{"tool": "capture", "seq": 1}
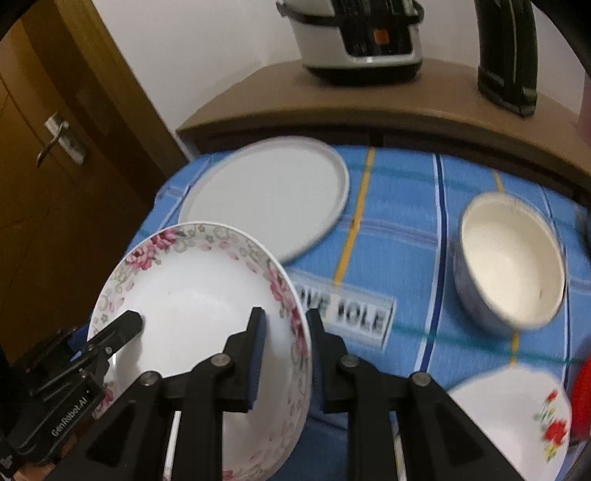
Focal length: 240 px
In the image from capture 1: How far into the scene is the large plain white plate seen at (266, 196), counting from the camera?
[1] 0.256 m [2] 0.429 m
[1] 0.256 m
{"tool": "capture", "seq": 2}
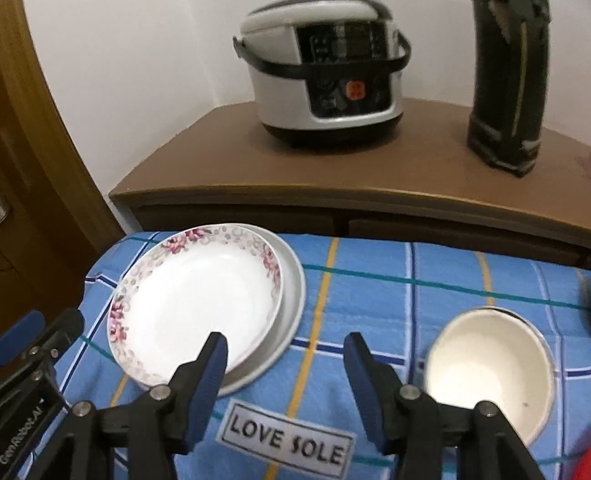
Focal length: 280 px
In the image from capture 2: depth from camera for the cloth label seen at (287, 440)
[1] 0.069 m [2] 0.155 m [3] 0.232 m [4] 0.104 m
[2] 0.155 m
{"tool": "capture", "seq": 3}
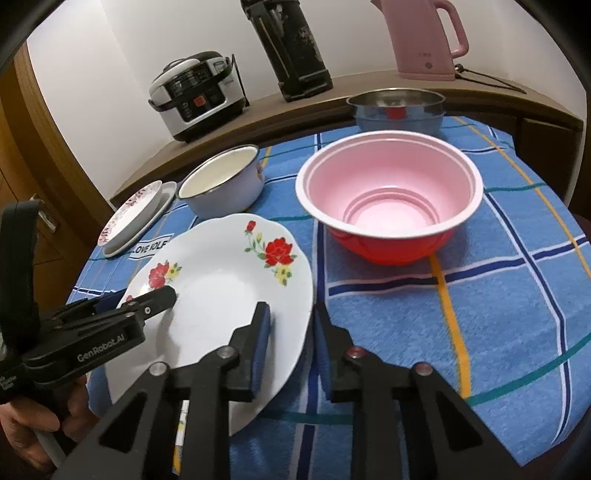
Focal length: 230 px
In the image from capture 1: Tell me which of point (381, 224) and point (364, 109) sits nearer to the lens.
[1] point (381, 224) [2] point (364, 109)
[1] point (381, 224)
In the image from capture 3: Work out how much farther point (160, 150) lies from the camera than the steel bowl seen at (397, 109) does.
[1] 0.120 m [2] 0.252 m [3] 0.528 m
[3] 0.528 m
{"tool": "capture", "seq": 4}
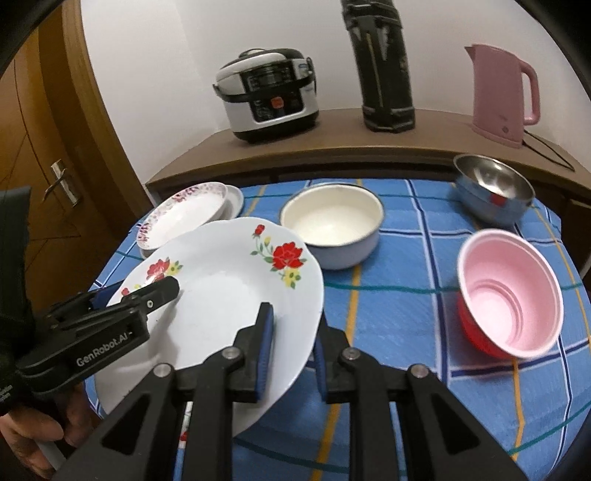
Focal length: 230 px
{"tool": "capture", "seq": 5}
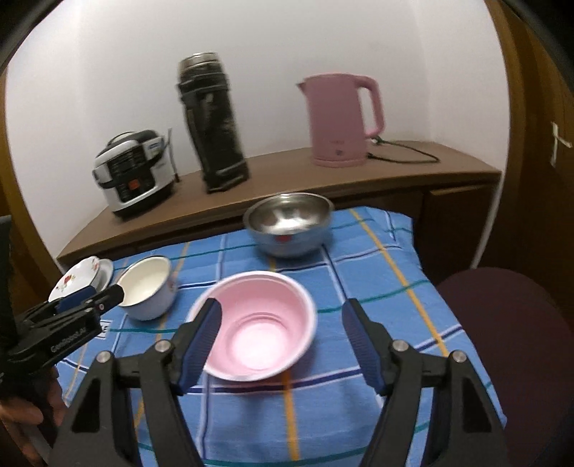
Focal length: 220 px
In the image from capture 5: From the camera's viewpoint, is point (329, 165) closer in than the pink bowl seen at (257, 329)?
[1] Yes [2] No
[2] No
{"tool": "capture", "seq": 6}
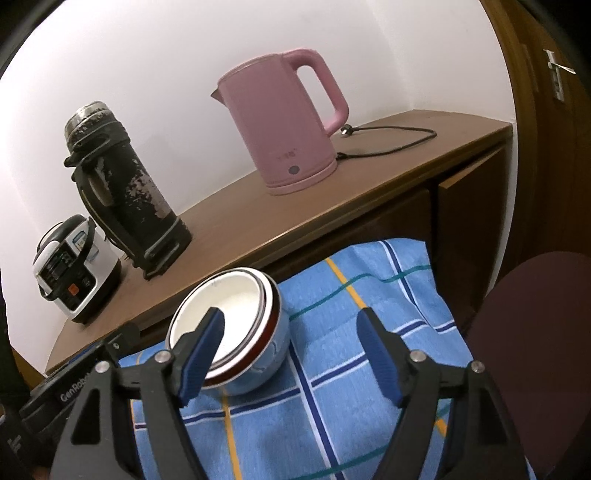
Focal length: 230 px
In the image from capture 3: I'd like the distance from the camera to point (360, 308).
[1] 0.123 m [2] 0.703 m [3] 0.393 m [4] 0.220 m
[1] 0.123 m
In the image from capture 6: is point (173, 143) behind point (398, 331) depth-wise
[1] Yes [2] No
[1] Yes
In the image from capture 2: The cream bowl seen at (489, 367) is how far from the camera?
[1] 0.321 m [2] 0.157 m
[2] 0.157 m
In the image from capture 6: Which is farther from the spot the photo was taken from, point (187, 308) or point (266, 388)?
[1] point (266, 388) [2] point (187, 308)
[2] point (187, 308)
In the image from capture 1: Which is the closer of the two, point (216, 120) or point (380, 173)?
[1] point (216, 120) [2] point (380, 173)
[2] point (380, 173)
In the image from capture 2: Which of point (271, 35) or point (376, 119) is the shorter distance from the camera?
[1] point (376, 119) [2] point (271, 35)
[2] point (271, 35)
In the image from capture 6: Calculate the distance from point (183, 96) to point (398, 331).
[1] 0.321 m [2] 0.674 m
[2] 0.674 m
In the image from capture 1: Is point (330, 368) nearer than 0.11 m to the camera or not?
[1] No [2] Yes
[2] Yes
